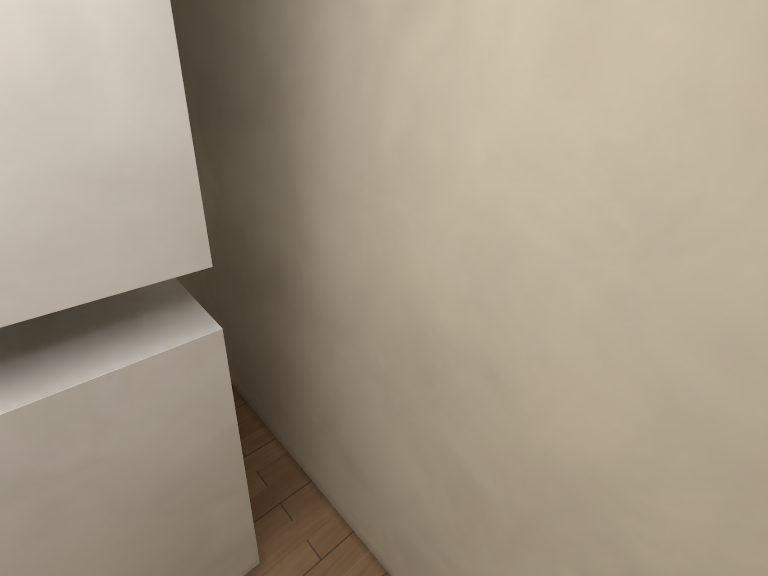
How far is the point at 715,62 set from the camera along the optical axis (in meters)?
0.56

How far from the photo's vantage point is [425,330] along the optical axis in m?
1.17

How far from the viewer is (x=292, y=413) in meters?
2.14

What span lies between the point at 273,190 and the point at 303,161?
0.26 meters

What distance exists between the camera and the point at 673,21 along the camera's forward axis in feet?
1.90

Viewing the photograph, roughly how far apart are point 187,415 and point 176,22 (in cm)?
157.6

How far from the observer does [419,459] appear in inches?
55.19

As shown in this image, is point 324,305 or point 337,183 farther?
point 324,305

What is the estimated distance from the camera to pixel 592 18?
0.65m

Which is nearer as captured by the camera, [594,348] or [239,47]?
[594,348]

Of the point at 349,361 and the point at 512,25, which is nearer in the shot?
the point at 512,25

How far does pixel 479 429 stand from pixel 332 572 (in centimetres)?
126.9

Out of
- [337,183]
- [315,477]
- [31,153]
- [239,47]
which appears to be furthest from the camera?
[315,477]

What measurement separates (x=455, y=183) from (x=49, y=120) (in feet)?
2.57

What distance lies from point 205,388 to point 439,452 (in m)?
0.75

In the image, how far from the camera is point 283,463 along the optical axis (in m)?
2.32

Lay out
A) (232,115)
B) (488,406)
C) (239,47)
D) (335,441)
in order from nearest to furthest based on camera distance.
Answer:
(488,406)
(239,47)
(232,115)
(335,441)

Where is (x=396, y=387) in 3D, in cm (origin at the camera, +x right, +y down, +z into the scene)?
(4.2, 33.1, 136.6)

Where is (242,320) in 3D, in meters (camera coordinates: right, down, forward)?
(-0.775, 0.178, 2.247)

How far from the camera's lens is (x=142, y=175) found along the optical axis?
86.2 centimetres

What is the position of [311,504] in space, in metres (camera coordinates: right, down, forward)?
(-0.376, 1.124, 2.129)

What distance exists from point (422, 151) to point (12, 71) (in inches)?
29.95

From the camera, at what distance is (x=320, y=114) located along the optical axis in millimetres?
1207
